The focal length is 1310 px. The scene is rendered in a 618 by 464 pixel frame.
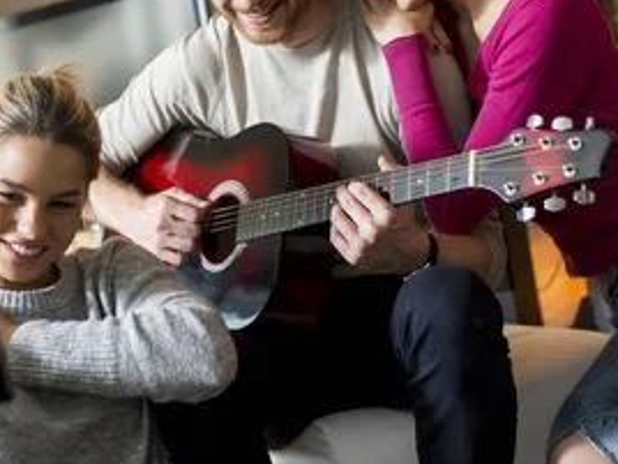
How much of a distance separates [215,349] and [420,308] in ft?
0.89

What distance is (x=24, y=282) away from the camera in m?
1.39

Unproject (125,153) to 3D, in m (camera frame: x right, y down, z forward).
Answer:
(-0.26, -0.11, 1.85)

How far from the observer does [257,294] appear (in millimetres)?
1642

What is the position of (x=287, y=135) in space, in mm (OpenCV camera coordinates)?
(-28, -122, 1645)

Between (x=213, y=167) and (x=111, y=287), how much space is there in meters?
0.38

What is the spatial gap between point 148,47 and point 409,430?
2.15 meters

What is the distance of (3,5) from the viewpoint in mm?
6820

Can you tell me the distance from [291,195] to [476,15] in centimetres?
32

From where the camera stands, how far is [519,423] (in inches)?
64.4

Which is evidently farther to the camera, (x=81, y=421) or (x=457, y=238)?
(x=457, y=238)

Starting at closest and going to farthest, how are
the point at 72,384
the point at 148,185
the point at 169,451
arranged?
the point at 72,384 < the point at 169,451 < the point at 148,185

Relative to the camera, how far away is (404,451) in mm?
1571

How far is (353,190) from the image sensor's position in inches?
58.3

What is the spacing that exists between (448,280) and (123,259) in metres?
0.36

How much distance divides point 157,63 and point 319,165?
31 cm

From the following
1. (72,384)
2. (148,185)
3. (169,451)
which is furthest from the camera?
(148,185)

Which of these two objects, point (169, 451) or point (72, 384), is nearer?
point (72, 384)

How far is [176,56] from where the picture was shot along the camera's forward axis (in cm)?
178

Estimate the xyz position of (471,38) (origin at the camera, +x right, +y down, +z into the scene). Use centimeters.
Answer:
(21, -25, 165)

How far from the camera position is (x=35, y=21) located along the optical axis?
3737mm

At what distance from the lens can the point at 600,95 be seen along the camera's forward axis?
5.10 feet
